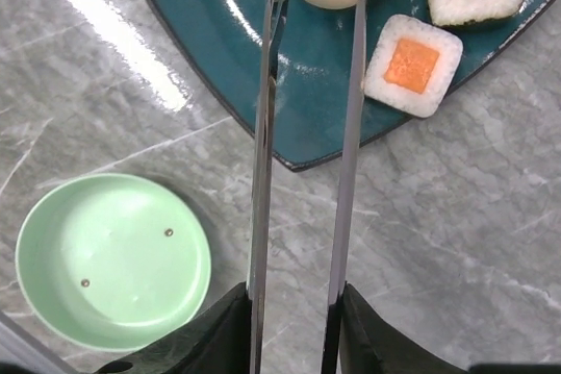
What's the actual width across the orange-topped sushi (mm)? 39 mm
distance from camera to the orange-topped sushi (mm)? 197 mm
